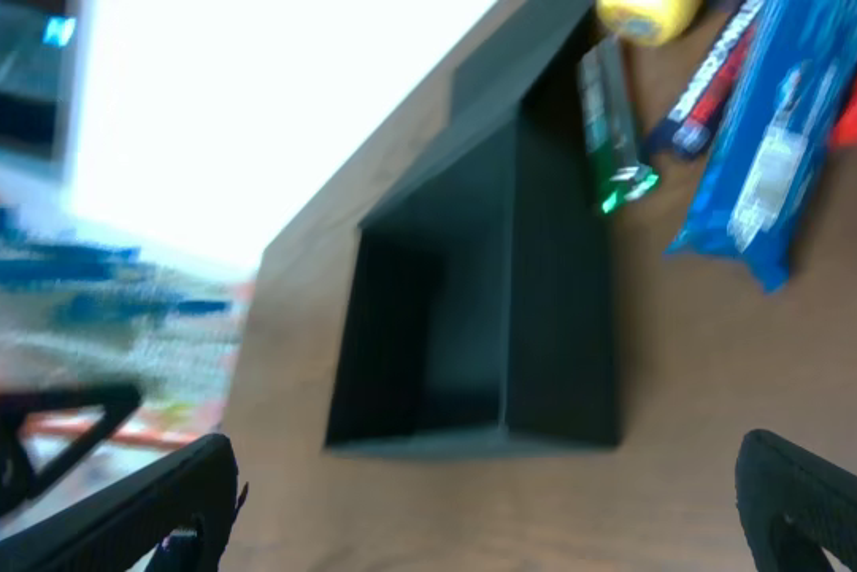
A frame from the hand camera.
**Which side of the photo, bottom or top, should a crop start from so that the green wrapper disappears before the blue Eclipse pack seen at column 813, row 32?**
Bottom

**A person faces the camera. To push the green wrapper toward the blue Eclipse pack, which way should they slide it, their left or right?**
Left

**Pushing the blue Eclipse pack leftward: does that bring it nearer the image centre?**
Yes

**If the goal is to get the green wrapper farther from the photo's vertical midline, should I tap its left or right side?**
Left

